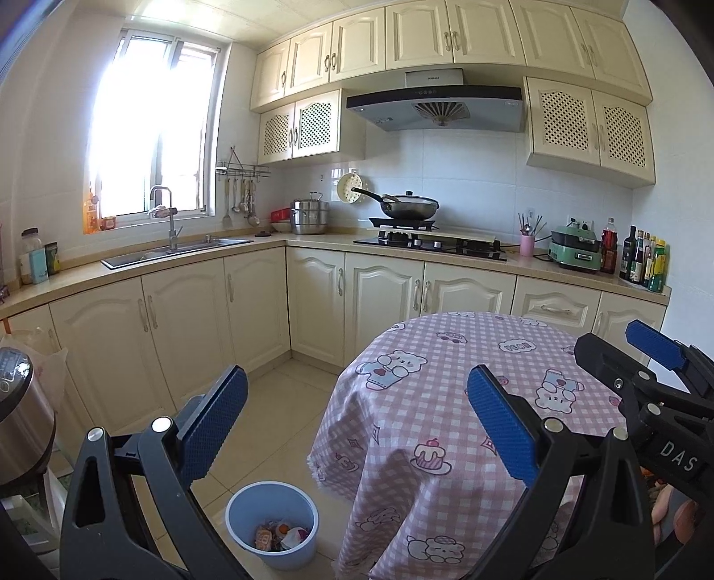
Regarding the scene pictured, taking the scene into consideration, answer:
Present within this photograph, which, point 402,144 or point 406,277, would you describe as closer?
point 406,277

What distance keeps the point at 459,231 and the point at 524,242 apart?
15.55 inches

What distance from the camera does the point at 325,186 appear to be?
1976mm

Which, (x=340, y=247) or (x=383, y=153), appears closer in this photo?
(x=340, y=247)

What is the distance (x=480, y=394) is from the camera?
0.100 m

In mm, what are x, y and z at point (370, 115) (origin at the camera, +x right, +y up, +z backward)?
(77, 1014, -1370)

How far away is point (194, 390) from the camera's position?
43.76 inches

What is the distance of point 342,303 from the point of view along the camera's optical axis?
1448mm

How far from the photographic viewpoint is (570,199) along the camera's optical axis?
1187mm

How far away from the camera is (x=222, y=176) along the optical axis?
5.372 feet

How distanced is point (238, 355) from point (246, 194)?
3.898 ft

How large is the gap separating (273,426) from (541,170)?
2.007m

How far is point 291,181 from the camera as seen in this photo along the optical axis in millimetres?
2112

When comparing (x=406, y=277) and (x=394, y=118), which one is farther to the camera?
(x=394, y=118)

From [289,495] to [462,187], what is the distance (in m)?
1.729

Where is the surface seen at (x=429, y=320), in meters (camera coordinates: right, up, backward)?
(0.175, -0.071, -0.649)

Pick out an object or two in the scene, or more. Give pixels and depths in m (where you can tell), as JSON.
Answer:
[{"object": "blue bin", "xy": [272, 527]}, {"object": "checked tablecloth", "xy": [446, 379], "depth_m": 0.411}]

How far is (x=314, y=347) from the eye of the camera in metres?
1.638
